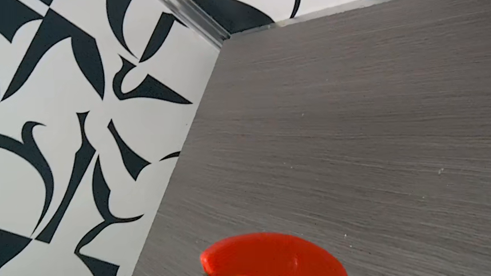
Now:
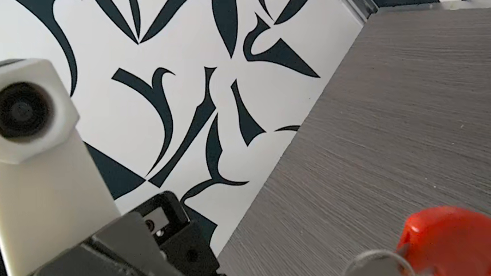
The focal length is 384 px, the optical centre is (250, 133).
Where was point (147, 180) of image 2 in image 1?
[34, 238]
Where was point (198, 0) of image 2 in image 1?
[58, 51]
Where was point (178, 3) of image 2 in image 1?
[37, 56]
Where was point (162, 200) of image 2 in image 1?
moved
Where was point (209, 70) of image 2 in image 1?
[81, 115]
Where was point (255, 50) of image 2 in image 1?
[125, 88]
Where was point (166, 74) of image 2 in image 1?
[36, 126]
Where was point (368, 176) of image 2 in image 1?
[243, 175]
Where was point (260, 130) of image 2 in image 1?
[145, 163]
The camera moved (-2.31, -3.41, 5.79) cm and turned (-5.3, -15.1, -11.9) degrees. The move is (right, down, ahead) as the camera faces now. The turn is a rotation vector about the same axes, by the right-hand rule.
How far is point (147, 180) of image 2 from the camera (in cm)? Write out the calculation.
Match in image 1: (34, 238)
Lens distortion: small, but non-square pixels can throw off triangulation
Depth by eye ≈ 65.1 cm
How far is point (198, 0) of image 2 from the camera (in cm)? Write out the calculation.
Match in image 1: (58, 51)
Lens distortion: small, but non-square pixels can throw off triangulation
Depth by eye ≈ 62.1 cm
